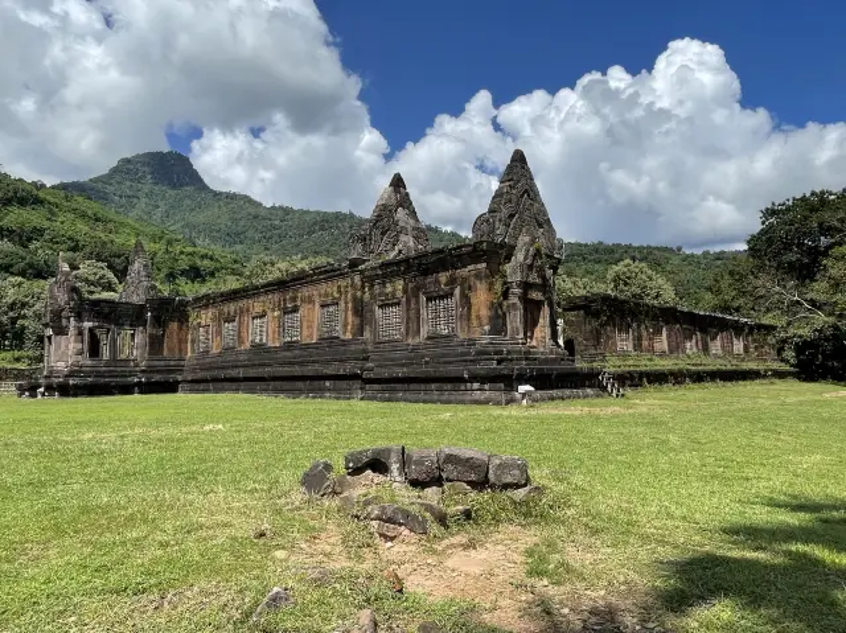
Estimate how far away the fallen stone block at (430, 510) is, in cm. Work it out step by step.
Endpoints: (418, 501), (447, 526)
Physical size ~ 30.3 cm
Size in pixels = sqrt((447 - 418)**2 + (526 - 501)**2) = 38 px
Focal length ~ 660 px
Distance from the camera = focal length * physical size / size in pixels = 660 * 30.3 / 38 = 526.3 cm
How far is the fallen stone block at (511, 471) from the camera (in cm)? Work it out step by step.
Endpoints: (488, 471), (528, 471)
Physical size ~ 35.8 cm
Size in pixels = 528 - 488 = 40 px
Distance from the camera = focal length * physical size / size in pixels = 660 * 35.8 / 40 = 590.7 cm
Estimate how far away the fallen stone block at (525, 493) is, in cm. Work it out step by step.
Endpoints: (510, 498), (542, 488)
Physical size ~ 29.7 cm
Size in pixels = sqrt((542 - 510)**2 + (498 - 488)**2) = 34 px
Distance from the camera = focal length * physical size / size in pixels = 660 * 29.7 / 34 = 576.5 cm
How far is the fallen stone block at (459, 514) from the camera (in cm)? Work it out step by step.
Endpoints: (447, 513), (472, 513)
Physical size ~ 20.8 cm
Size in pixels = 472 - 447 = 25 px
Distance from the camera = focal length * physical size / size in pixels = 660 * 20.8 / 25 = 549.1 cm
